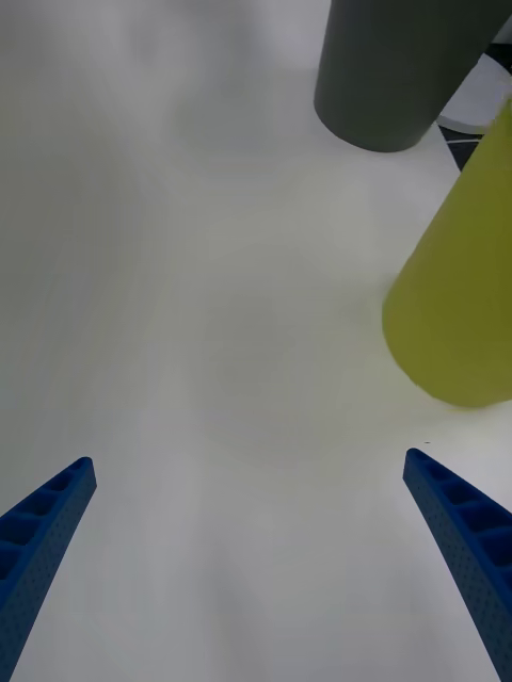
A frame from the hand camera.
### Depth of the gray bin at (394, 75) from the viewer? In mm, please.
437

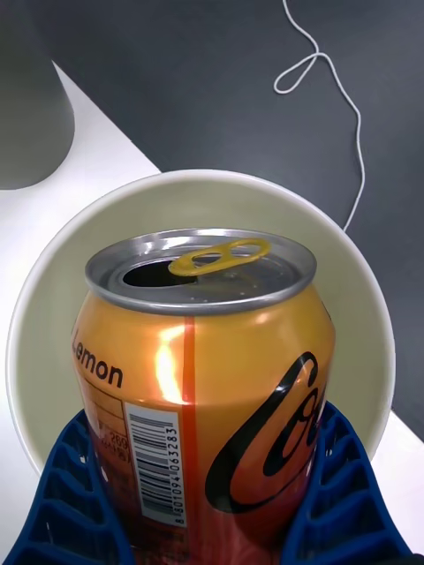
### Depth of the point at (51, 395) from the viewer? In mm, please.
209

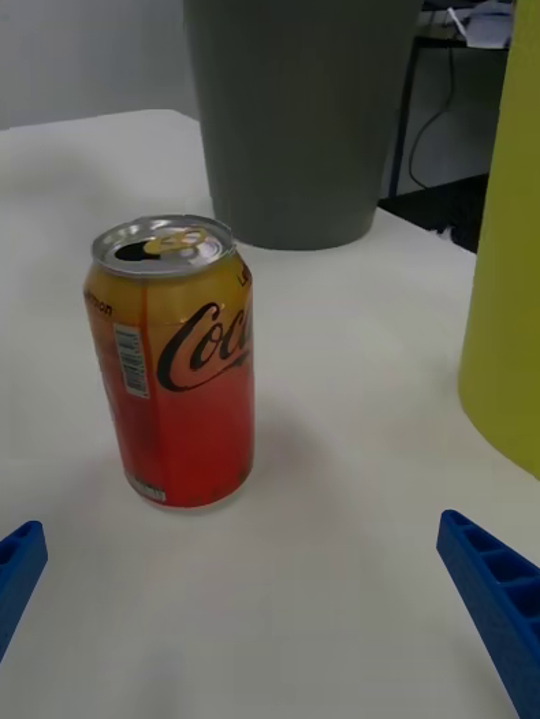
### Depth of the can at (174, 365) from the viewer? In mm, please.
196

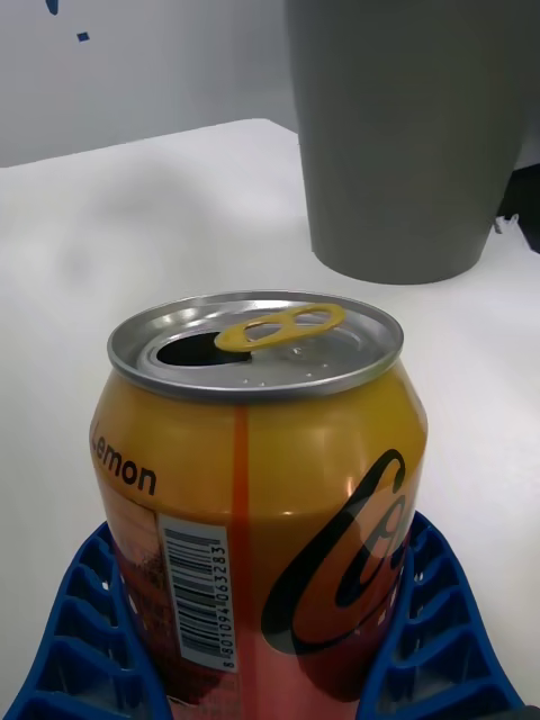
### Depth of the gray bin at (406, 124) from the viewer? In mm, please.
287

